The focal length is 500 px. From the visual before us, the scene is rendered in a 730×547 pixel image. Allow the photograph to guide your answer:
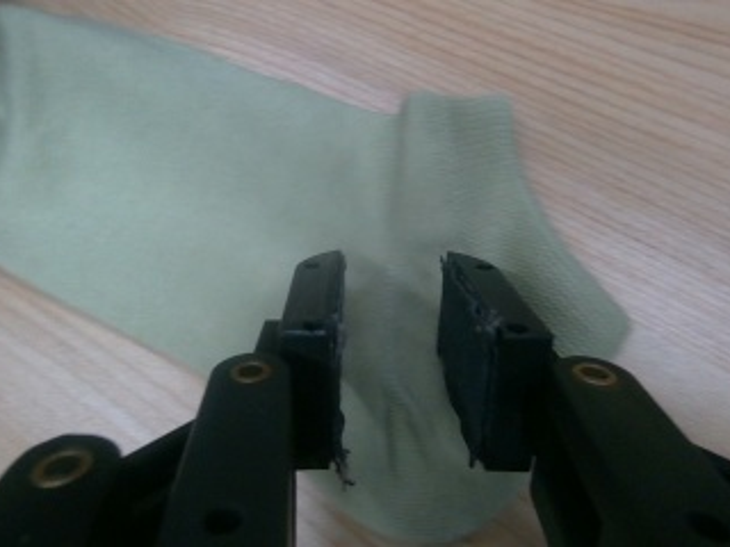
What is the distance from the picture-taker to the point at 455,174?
0.105m

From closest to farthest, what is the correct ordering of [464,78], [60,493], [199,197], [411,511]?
[60,493] → [411,511] → [199,197] → [464,78]

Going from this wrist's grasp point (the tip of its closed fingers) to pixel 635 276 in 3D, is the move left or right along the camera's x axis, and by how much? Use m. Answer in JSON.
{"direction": "right", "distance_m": 0.059}

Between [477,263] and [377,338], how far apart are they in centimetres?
2.4

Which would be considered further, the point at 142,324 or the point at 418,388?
the point at 142,324

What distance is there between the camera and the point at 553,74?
0.132m

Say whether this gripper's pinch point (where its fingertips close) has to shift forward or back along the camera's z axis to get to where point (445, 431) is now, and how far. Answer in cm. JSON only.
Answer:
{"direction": "back", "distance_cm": 2.1}

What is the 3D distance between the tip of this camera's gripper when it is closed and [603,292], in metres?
0.049

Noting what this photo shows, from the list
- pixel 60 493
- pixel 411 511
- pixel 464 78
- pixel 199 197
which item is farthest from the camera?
pixel 464 78

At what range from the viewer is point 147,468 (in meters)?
0.060

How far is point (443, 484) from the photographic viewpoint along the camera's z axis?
90mm

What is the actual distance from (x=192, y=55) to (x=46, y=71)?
0.121 feet

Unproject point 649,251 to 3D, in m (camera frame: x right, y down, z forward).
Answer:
(0.067, -0.005, 0.120)

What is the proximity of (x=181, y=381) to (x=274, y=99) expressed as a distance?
7.6 cm

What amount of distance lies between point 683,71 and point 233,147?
0.118 m

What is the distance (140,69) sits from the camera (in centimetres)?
12.4

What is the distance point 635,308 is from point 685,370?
0.017 meters

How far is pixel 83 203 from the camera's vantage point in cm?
11.1

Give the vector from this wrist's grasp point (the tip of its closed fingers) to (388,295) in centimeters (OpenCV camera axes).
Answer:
(0.1, -0.2, -1.4)

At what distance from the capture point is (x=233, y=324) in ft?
0.327

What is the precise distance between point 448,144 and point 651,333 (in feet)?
0.208

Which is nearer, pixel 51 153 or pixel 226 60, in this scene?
pixel 51 153

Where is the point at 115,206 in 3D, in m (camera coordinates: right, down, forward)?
(-0.057, -0.015, 0.110)

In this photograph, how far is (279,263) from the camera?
0.103 meters

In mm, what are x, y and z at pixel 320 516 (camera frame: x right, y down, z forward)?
(-8, 45, 91)

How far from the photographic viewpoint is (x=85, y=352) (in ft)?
0.387

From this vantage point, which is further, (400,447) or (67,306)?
(67,306)
